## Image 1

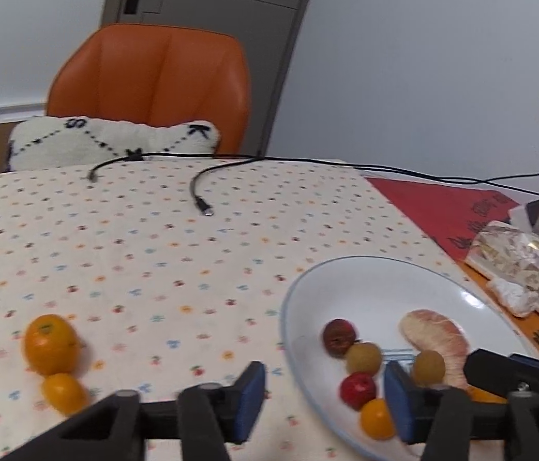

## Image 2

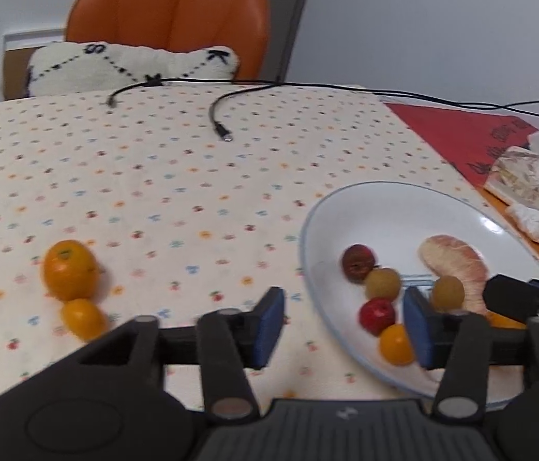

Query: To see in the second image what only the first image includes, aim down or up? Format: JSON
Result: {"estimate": "up"}
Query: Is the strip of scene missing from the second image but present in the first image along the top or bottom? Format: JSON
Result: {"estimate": "top"}
